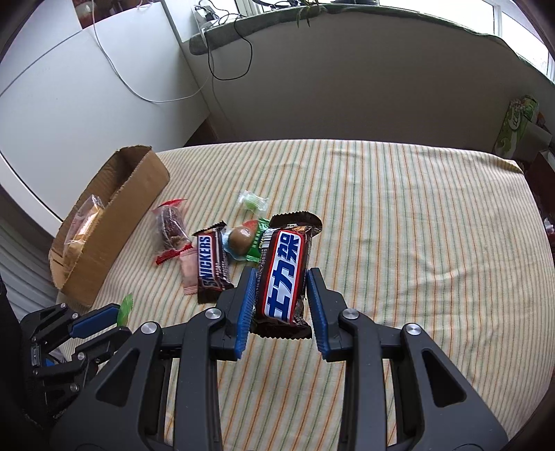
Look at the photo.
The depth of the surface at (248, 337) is 0.156 m.
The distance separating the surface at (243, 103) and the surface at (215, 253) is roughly 0.615 m.
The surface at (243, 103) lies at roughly 0.634 m from the camera.
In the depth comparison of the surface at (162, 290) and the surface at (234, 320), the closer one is the surface at (234, 320).
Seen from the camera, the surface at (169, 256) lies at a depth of 0.218 m.
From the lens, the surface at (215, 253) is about 0.190 m away.
